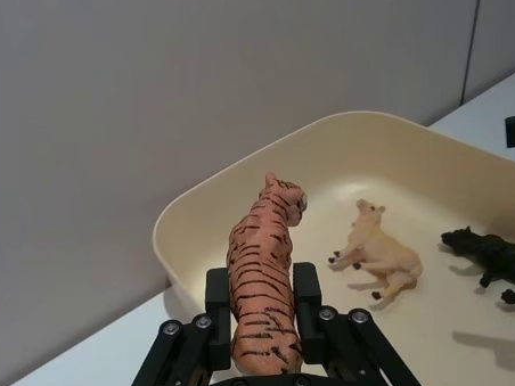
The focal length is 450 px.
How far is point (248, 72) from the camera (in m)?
0.342
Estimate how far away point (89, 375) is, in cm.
33.0
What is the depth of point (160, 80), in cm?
30.0
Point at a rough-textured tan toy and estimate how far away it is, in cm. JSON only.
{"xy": [373, 251], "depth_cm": 35.2}
